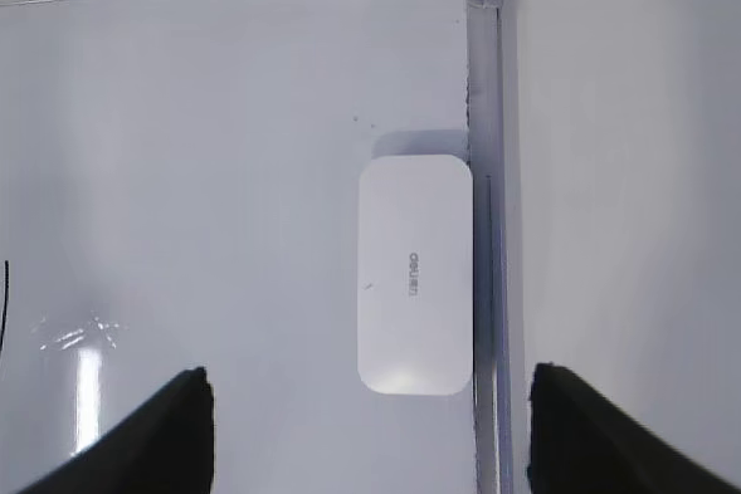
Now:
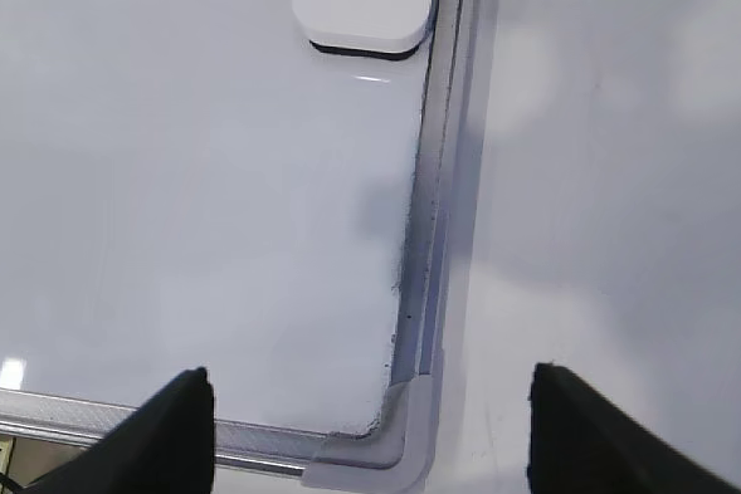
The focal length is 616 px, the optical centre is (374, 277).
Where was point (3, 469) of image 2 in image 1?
out of view
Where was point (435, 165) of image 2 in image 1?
[492, 480]
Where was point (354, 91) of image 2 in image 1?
[414, 416]
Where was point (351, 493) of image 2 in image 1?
out of view
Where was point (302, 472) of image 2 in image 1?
out of view
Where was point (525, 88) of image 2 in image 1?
hidden
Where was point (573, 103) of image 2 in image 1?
hidden
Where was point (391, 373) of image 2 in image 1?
out of view
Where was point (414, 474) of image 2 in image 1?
out of view
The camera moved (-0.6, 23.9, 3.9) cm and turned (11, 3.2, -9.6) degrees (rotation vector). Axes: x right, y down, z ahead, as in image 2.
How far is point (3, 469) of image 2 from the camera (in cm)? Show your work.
Same point in image 1: out of view, so can't triangulate
Estimated depth ~ 26.9 cm
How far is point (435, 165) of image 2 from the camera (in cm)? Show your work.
Same point in image 1: (492, 480)
Lens distortion: small
Without the rotation = (492, 480) rotated by (-11, -3.2, 9.6) degrees = (417, 635)
Shift in y = 635 - 165 = 470 px
Pixels from centre = 635 - 277 = 358 px
Depth = (focal length * move down - pixels from centre * move ahead) / shift = (616 * 23.9 - 358 * 3.9) / 470 = (14722.4 - 1396.2) / 470 = 13326.2 / 470 = 28.4 cm
